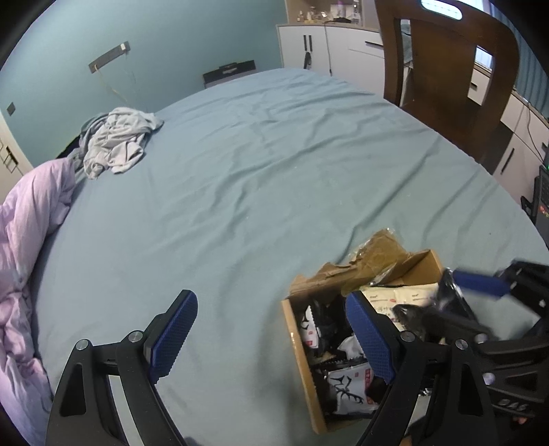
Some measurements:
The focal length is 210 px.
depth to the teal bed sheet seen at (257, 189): 13.4 inches
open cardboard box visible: true
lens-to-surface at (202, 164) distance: 15.6 inches
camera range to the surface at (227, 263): 10.8 inches
